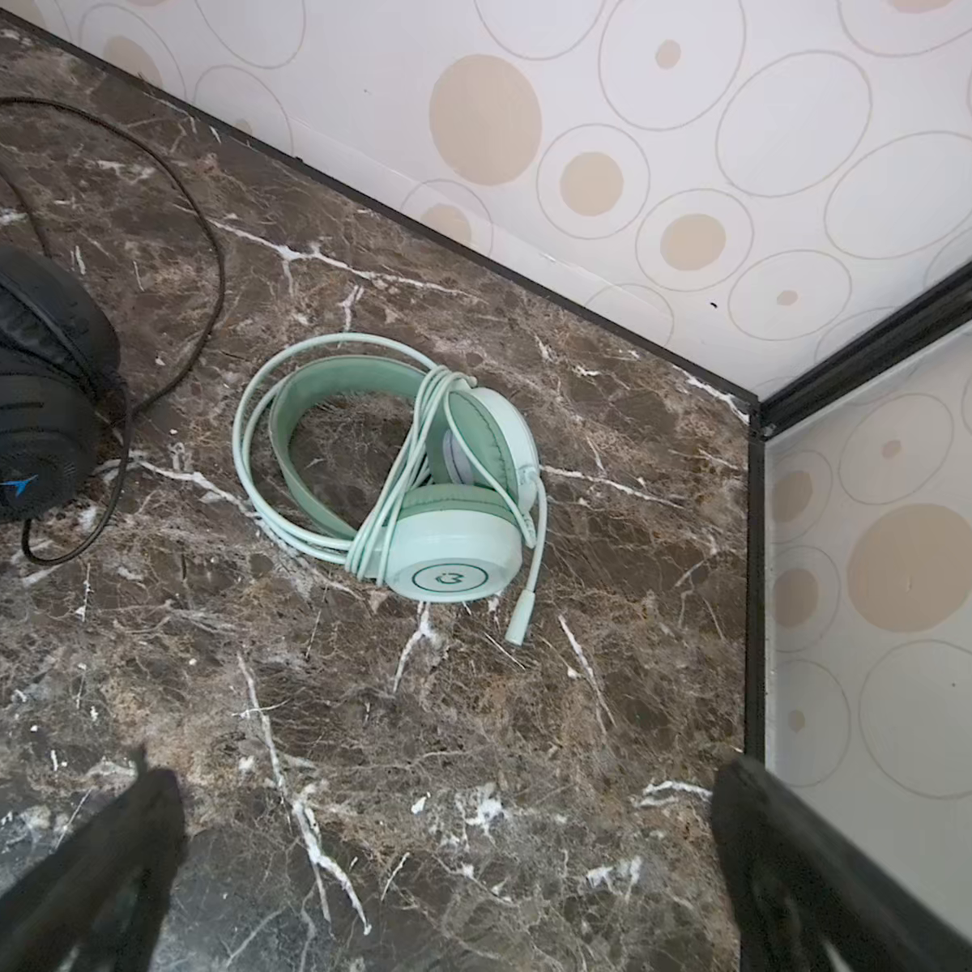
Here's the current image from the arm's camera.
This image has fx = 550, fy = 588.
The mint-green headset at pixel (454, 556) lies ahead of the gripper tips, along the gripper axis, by 0.216 meters.
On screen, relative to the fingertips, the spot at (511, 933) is lower.
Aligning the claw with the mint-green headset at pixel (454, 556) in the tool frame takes 0.004 meters to the right and 0.101 meters down.
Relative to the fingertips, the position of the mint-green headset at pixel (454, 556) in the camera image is higher.
